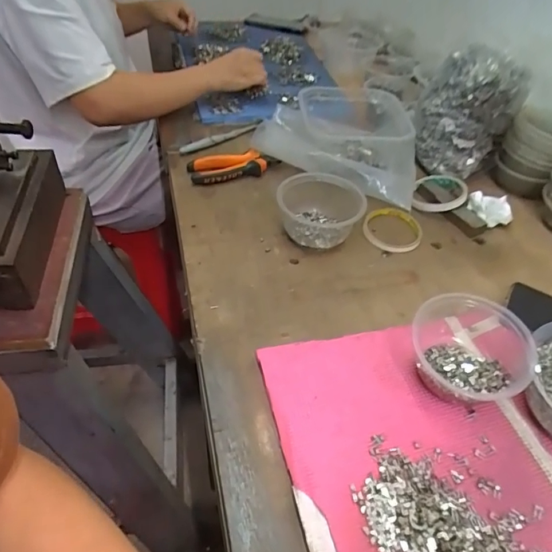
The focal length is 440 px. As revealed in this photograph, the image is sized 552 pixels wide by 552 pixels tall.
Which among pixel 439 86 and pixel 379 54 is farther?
pixel 379 54

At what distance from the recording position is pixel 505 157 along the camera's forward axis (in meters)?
0.703

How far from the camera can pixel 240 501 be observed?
374mm

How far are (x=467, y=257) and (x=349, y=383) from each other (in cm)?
28.2

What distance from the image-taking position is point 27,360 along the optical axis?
1.748 feet

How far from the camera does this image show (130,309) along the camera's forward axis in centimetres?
88.3

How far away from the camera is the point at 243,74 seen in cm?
84.5

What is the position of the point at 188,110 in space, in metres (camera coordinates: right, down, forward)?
(-0.159, -0.300, 0.803)

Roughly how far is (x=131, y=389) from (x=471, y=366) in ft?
3.119

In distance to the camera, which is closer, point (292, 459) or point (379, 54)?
point (292, 459)

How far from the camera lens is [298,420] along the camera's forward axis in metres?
0.417

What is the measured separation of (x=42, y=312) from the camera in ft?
1.754

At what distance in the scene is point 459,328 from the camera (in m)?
0.504

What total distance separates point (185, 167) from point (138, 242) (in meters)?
0.429

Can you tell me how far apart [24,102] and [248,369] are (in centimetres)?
68.1

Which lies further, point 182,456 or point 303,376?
point 182,456

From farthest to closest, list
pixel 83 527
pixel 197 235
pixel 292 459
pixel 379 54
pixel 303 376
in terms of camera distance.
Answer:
pixel 379 54
pixel 197 235
pixel 303 376
pixel 292 459
pixel 83 527

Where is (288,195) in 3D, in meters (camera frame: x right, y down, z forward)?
(0.018, -0.111, 0.612)

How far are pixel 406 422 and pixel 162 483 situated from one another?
56.6cm

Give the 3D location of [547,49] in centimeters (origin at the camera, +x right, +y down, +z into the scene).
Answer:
(42.3, -35.3, 69.4)

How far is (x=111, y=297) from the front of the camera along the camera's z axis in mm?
844

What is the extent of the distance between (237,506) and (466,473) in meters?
0.201

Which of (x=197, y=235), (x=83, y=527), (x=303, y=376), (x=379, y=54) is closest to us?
(x=83, y=527)
